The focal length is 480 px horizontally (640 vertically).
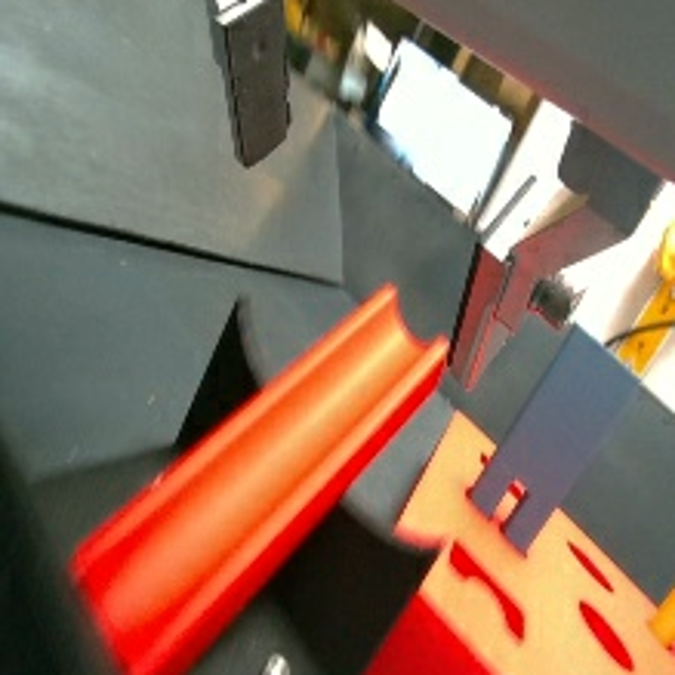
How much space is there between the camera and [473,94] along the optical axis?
2.221 feet

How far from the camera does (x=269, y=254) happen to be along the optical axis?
52.7 cm

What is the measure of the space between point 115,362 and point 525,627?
235 millimetres

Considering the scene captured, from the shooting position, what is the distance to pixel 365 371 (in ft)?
0.69

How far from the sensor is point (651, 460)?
0.51m

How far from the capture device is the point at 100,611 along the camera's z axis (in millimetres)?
148

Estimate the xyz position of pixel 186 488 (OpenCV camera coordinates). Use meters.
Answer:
(-0.052, 0.039, 0.166)

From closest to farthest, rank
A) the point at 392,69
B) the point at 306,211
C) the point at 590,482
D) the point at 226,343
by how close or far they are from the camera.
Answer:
the point at 226,343 < the point at 590,482 < the point at 306,211 < the point at 392,69

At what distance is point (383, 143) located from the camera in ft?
2.28

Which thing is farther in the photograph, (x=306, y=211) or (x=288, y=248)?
(x=306, y=211)

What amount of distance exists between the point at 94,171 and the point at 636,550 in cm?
57.7

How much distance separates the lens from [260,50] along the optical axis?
142 millimetres

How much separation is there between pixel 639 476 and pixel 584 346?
33.1 centimetres

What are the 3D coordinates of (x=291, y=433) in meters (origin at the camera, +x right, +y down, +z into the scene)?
(-0.018, 0.028, 0.188)

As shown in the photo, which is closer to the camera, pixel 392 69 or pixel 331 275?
pixel 331 275

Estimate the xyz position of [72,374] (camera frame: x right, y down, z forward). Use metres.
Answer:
(-0.132, 0.014, 0.238)

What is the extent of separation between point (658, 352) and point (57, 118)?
26.09 inches

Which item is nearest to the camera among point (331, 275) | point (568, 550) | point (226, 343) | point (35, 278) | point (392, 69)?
point (226, 343)

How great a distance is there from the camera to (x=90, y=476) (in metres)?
0.19

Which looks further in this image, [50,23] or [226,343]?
[50,23]

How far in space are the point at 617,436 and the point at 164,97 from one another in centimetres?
53.0

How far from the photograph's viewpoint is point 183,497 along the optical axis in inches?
6.52
